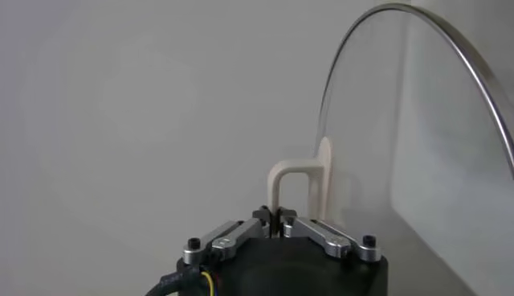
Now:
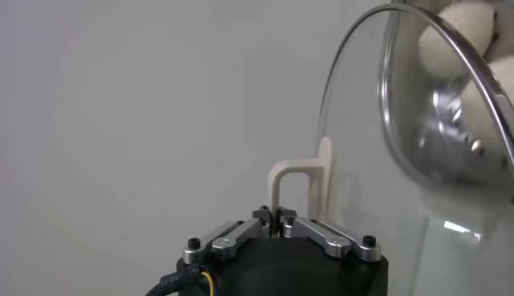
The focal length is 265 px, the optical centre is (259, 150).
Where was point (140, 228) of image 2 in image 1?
[100, 153]
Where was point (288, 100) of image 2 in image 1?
out of view
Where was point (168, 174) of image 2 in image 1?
[116, 91]
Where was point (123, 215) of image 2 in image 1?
[80, 143]
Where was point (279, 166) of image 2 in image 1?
moved
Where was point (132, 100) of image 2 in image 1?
[63, 14]
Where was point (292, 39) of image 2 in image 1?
out of view
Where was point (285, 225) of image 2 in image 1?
on the gripper
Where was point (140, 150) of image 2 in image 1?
[84, 70]
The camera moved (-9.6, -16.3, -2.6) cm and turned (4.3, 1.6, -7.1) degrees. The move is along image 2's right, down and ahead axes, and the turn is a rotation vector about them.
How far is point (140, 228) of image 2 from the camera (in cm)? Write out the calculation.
In image 1: (100, 153)
Lens distortion: small
Corrected for the turn = (100, 153) rotated by (-4.3, -1.6, 7.1) degrees = (89, 153)
Shift in y = 153 - 228 = -75 px
Pixels from centre = 153 - 150 = 3 px
Depth = (focal length * move down - pixels from centre * move ahead) / shift = (265 * (-16.3) - 3 * (-2.6)) / (-75) = (-4319.5 - (-7.8)) / (-75) = -4311.7 / (-75) = 57.5 cm
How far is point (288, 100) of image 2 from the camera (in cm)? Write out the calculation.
In image 1: out of view, so can't triangulate
Estimated depth: about 51.9 cm
